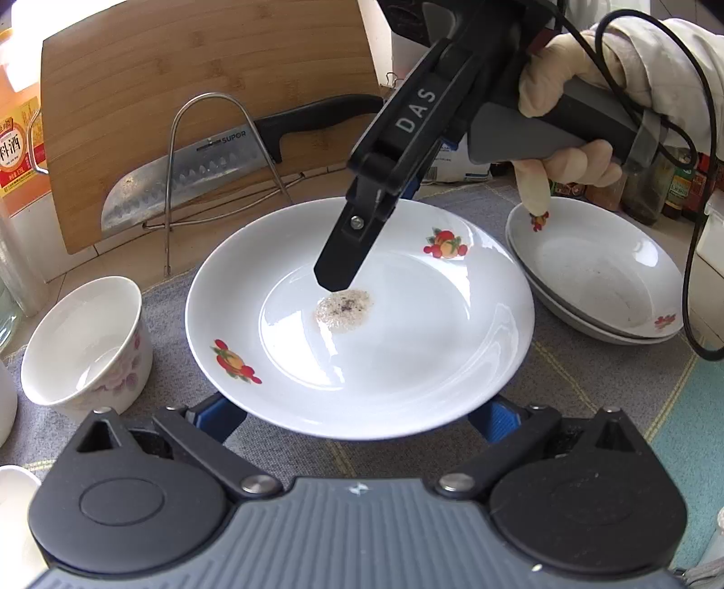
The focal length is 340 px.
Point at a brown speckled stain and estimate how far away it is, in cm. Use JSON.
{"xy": [343, 308], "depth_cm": 18.4}
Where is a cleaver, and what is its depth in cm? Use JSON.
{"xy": [190, 181], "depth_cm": 25.8}
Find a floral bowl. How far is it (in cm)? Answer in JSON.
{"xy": [86, 344], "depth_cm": 18.9}
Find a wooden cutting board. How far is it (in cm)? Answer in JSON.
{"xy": [203, 99], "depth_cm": 23.9}
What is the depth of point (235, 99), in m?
0.23
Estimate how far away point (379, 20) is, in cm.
33.7
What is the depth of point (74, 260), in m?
0.31
